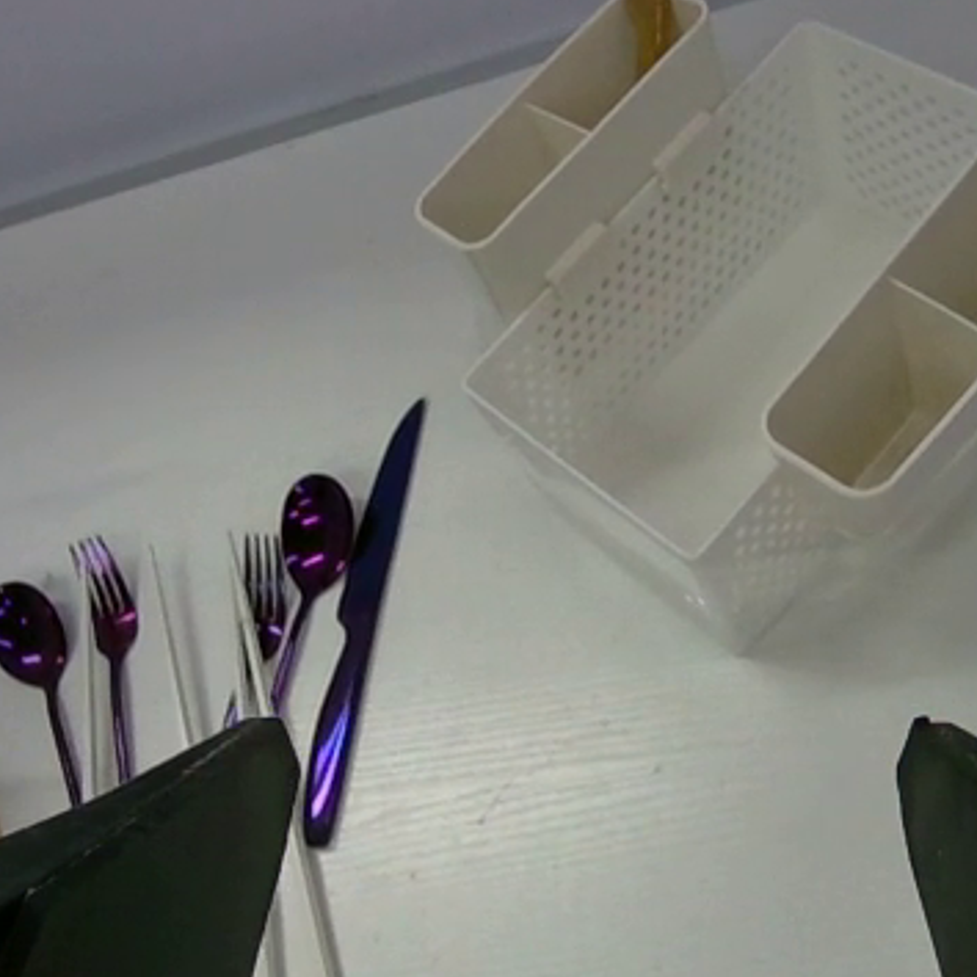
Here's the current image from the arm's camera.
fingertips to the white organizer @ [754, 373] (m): 0.357
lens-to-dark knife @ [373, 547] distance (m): 0.502
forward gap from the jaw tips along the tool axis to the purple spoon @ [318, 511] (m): 0.268
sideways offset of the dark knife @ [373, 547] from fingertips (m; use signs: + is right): -0.101
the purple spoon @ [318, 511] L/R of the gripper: left
